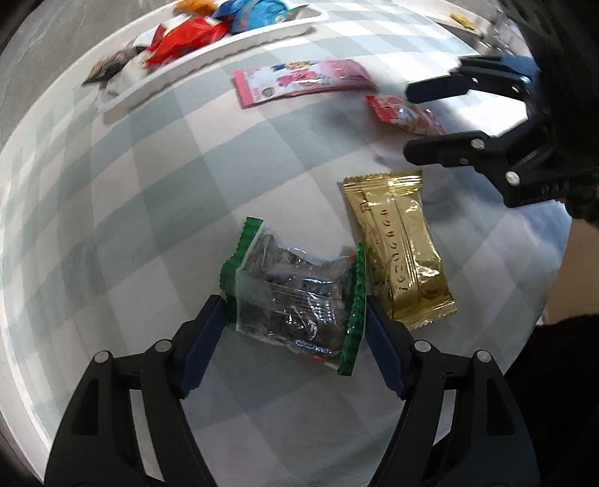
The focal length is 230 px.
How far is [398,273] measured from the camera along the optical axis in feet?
0.360

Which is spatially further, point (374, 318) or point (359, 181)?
point (359, 181)

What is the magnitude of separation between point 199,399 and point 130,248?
0.113m

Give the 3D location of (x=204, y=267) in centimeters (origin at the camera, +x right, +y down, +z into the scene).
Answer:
(-5.4, 1.5, 13.3)

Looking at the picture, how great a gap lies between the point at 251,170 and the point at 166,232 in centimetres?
7.2

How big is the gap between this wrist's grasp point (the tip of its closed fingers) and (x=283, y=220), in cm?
5.0

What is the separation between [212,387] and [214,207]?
111 mm

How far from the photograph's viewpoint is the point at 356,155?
155 mm

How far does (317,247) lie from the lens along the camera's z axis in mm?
138

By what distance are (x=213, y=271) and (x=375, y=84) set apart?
0.223 metres

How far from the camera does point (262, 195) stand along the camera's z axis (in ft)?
0.484

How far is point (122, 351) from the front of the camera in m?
0.117

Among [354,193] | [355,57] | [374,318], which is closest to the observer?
[374,318]

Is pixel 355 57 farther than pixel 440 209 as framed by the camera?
Yes

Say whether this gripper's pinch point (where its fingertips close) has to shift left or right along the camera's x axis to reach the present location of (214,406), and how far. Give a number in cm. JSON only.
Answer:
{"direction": "left", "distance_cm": 4.3}

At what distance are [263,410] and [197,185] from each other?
0.148 metres

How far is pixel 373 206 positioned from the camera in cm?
12.4

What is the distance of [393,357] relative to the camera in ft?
0.221

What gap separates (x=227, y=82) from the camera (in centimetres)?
18.1

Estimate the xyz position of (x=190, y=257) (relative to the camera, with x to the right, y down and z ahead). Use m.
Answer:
(-0.065, 0.009, 0.135)

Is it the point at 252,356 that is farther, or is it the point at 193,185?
the point at 193,185

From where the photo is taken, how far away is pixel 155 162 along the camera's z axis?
0.516 ft

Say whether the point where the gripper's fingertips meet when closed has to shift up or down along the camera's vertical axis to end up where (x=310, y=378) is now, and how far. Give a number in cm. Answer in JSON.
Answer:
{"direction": "down", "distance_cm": 3.5}

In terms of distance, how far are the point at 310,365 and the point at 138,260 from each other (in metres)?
0.132

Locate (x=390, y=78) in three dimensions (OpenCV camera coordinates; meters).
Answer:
(0.107, -0.181, 0.191)

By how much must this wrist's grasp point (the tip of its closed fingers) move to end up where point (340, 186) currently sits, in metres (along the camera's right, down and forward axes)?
(0.031, -0.072, 0.017)

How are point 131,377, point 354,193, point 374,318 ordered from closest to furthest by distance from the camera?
point 131,377 < point 374,318 < point 354,193
